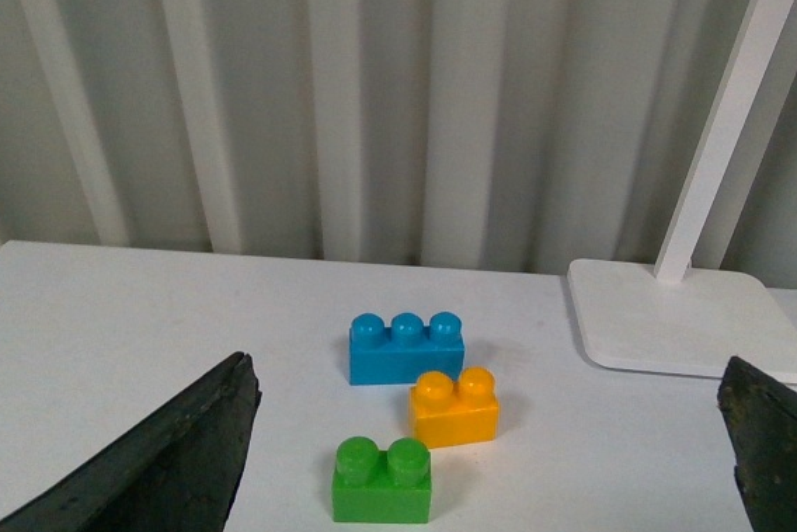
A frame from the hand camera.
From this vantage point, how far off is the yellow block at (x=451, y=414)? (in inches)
About 16.3 in.
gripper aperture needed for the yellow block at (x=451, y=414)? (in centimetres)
About 6.7 cm.
